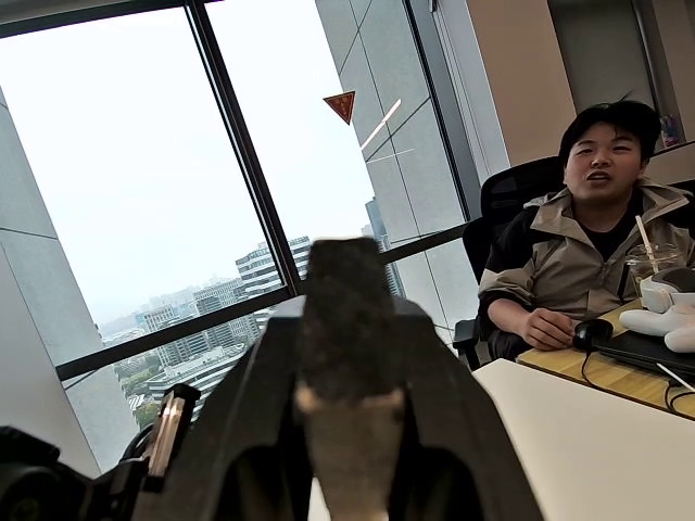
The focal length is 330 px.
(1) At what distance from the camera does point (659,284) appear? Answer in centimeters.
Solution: 56.2 cm, roughly.
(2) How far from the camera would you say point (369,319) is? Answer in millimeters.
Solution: Maybe 62 mm.
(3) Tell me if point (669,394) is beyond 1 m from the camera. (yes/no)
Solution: no
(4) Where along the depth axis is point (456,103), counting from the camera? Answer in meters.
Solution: About 1.701 m.
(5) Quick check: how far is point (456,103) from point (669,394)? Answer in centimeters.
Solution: It's about 164.9 cm.
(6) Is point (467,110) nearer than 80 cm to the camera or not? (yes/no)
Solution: no
